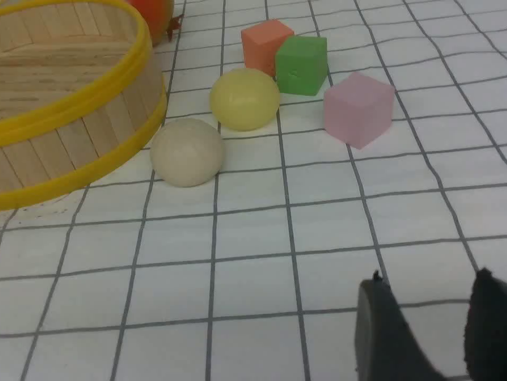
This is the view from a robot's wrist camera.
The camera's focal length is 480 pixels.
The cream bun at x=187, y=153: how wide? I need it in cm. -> 5.2 cm.
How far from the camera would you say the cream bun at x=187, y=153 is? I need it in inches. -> 12.8 in.
